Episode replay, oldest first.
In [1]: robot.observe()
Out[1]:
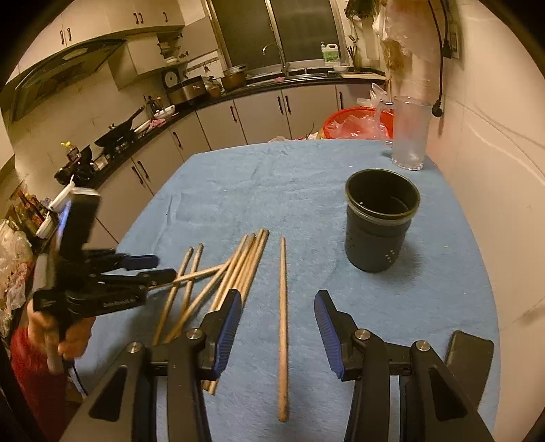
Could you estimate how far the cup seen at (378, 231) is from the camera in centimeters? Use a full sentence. The distance from the camera to the cup seen at (378, 231) is 18.6 centimeters.
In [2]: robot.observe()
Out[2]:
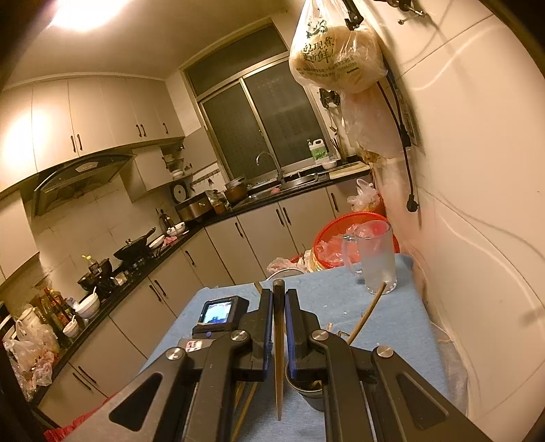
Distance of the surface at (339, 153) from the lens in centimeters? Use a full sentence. The z-distance from the camera to the surface at (339, 153) is 169.9 centimeters.
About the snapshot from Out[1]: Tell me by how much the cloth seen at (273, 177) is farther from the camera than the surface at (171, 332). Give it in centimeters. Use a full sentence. The depth gap between the surface at (171, 332) and the farther cloth seen at (273, 177) is 19.2 centimeters.
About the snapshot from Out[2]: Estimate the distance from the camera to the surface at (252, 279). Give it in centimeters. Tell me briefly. The camera depth at the surface at (252, 279) is 195.0 centimeters.
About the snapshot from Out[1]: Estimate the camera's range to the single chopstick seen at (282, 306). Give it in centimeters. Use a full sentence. The single chopstick seen at (282, 306) has a depth from the camera of 23.4 centimeters.
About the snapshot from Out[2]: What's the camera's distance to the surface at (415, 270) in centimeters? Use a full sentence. The range from the camera to the surface at (415, 270) is 71.0 centimeters.
